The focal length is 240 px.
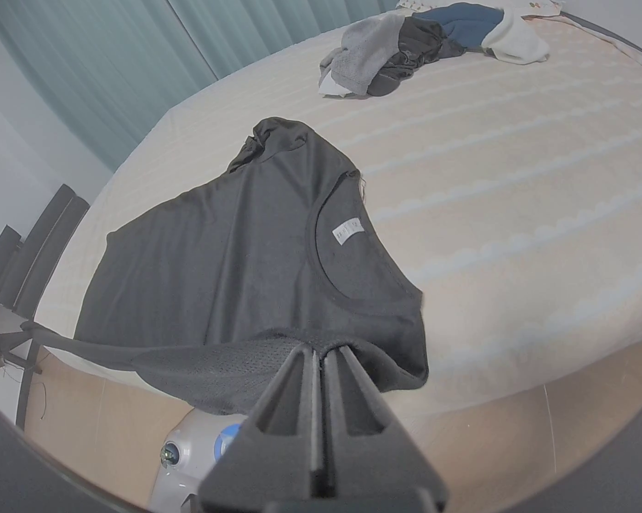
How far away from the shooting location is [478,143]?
24.8cm

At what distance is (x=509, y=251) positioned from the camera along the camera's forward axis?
18.0 cm

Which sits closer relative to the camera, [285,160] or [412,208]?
[412,208]

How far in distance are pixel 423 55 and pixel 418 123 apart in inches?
9.89

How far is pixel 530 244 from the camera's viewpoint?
0.574 ft

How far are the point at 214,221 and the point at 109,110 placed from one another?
92.97 inches

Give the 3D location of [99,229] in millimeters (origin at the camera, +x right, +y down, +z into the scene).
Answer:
(-683, -58, 563)

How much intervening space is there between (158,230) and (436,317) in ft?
1.523

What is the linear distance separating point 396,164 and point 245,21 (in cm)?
161.6

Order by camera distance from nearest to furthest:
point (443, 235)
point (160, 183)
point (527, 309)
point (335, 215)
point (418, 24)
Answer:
1. point (527, 309)
2. point (443, 235)
3. point (335, 215)
4. point (418, 24)
5. point (160, 183)

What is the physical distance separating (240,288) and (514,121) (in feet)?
1.382

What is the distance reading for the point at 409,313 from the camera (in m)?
0.188

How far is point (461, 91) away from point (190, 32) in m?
1.764

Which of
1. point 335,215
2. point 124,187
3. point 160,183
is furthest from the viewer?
point 124,187

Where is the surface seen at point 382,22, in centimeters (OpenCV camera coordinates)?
(12.1, -43.2, 31.0)

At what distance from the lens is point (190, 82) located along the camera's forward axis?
1.313 meters

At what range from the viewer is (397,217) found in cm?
24.3

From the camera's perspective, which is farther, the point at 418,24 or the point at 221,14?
the point at 221,14

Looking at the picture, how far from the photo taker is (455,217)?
0.217 meters

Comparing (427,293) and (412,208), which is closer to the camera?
(427,293)

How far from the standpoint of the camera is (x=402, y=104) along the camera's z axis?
0.340 m

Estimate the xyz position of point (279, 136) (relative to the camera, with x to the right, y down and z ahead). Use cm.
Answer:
(-7.5, -21.2, 38.7)

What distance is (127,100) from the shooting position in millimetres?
1362
